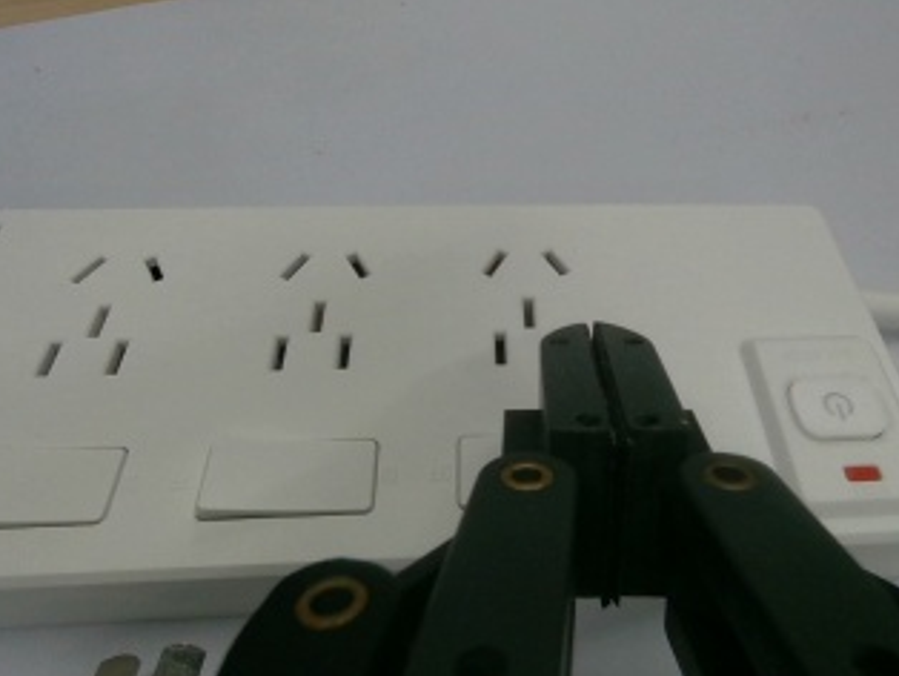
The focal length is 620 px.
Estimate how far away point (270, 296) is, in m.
0.13
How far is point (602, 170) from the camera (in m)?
0.20
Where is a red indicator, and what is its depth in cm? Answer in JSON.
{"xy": [863, 474], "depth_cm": 11.2}
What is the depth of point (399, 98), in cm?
21.7
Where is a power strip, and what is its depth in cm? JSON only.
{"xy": [221, 379], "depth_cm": 11.9}
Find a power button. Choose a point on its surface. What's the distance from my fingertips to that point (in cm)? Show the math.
Where the fingertips would meet: at (580, 382), depth: about 11.4 cm
Power button: at (837, 405), depth: about 12.1 cm
Ahead = object depth - fingertip depth = 12.1 - 11.4 = 0.7 cm
Right of the fingertips: about 5.1 cm
Down from the fingertips: about 0.5 cm
Distance = sqrt(ahead^2 + right^2 + down^2) = sqrt(0.7^2 + 5.1^2 + 0.5^2) = 5.2 cm
